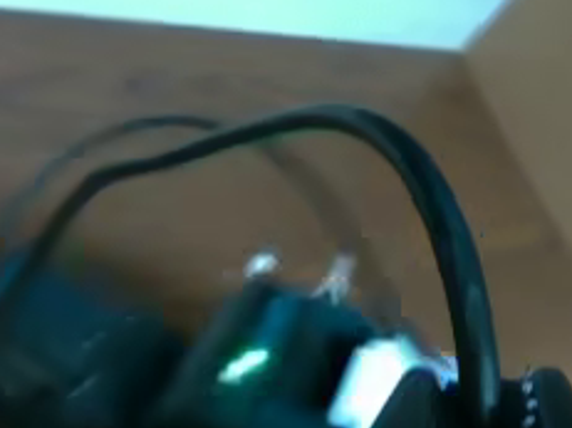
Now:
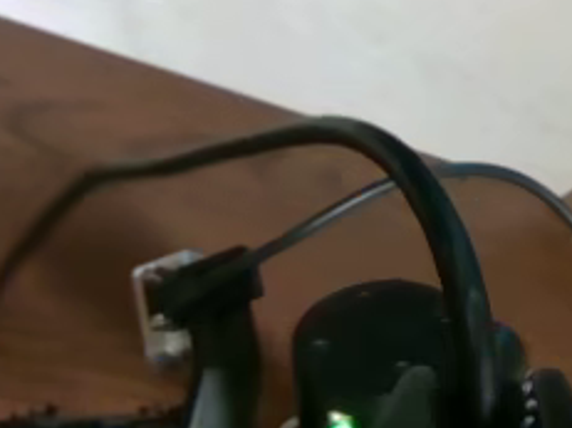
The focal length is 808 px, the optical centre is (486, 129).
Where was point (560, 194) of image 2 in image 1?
[456, 47]
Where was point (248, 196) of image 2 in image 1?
[127, 120]
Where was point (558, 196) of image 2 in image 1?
[455, 52]
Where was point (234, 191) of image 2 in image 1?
[109, 118]
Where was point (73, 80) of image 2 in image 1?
out of view
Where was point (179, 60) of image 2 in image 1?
out of view
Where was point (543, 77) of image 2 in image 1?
out of view
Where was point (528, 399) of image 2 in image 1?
on the gripper
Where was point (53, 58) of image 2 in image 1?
out of view
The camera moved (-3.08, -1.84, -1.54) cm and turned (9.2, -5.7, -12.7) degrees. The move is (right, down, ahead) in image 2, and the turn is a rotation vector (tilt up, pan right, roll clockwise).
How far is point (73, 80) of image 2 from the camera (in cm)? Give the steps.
Match in image 1: out of view, so can't triangulate
Depth ≈ 73.1 cm
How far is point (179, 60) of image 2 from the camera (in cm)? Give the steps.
Match in image 1: out of view, so can't triangulate
Depth ≈ 81.5 cm
